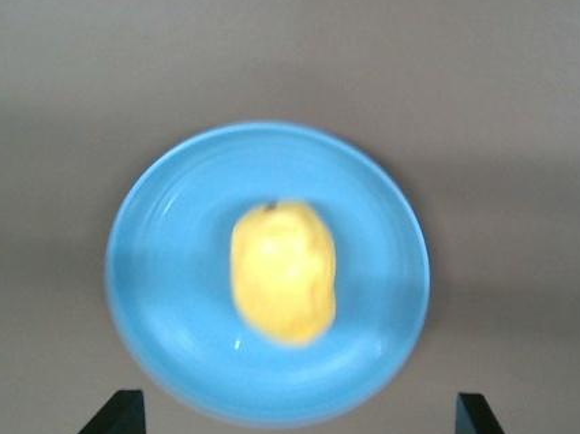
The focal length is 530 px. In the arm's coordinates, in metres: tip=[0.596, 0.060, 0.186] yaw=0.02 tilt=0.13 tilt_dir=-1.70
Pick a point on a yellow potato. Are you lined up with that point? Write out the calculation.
Yellow potato: at (283, 272)
Spot straight below the gripper: (323, 259)
Gap right in the image ≈ -0.021 m
Gap up in the image ≈ -0.005 m
Image right, in the arm's axes = (cos(yaw), sin(yaw)) = (cos(0.02), sin(0.02)) = (1.000, 0.020)
Image up, in the arm's axes = (-sin(yaw), cos(yaw)) = (-0.020, 1.000)
Move = gap right × image right + gap up × image up = -0.021 × (1.000, 0.020) + (-0.005) × (-0.020, 1.000) = (-0.021, -0.005) m
Goal = tip + move = (0.596, 0.060) + (-0.021, -0.005) = (0.575, 0.055) m
Distance to move = √((-0.021)² + (-0.005)²) = 0.022 m
Lined up (within 0.02 m)? 0.022 ≥ 0.02, so no
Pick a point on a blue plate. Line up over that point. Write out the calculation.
Blue plate: at (160, 320)
Spot straight below the gripper: (323, 259)
Gap right in the image ≈ -0.109 m
Gap up in the image ≈ -0.053 m
Image right, in the arm's axes = (cos(yaw), sin(yaw)) = (cos(0.02), sin(0.02)) = (1.000, 0.020)
Image up, in the arm's axes = (-sin(yaw), cos(yaw)) = (-0.020, 1.000)
Move = gap right × image right + gap up × image up = -0.109 × (1.000, 0.020) + (-0.053) × (-0.020, 1.000) = (-0.108, -0.055) m
Goal = tip + move = (0.596, 0.060) + (-0.108, -0.055) = (0.488, 0.005) m
Distance to move = √((-0.108)² + (-0.055)²) = 0.121 m
Lined up before moving (within 0.02 m)? 0.121 ≥ 0.02, so no
